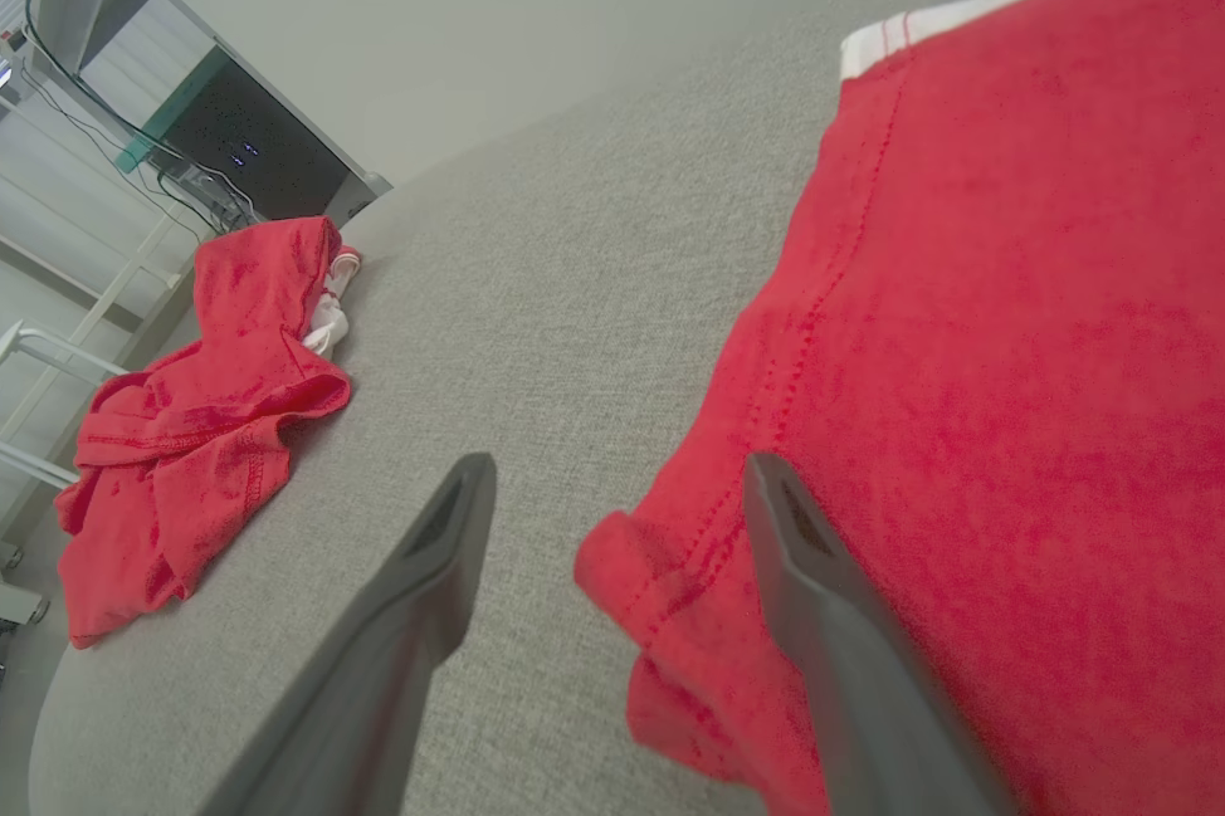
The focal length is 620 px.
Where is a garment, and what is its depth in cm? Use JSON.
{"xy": [184, 455], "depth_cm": 28.4}
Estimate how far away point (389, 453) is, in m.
0.22
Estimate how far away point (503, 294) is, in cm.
23.9
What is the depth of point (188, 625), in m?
0.26
